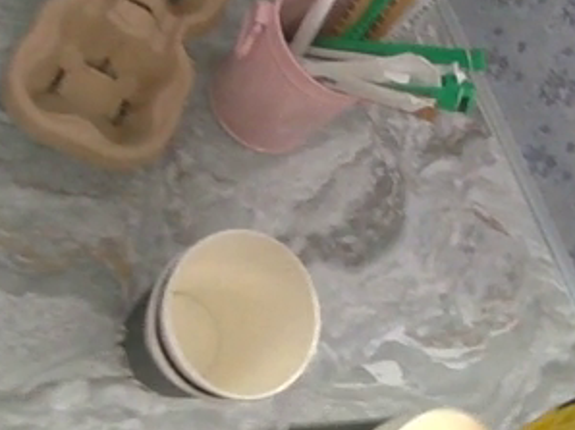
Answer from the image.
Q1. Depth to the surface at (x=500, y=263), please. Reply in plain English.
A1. In this image, the depth of the surface at (x=500, y=263) is roughly 0.677 m.

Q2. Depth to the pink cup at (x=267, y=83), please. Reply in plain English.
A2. In this image, the depth of the pink cup at (x=267, y=83) is roughly 0.512 m.

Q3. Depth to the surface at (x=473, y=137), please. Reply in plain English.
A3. In this image, the depth of the surface at (x=473, y=137) is roughly 0.706 m.

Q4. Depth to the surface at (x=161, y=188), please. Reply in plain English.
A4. In this image, the depth of the surface at (x=161, y=188) is roughly 0.539 m.

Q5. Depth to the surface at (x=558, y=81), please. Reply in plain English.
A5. In this image, the depth of the surface at (x=558, y=81) is roughly 0.741 m.

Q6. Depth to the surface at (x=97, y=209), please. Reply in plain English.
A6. In this image, the depth of the surface at (x=97, y=209) is roughly 0.513 m.

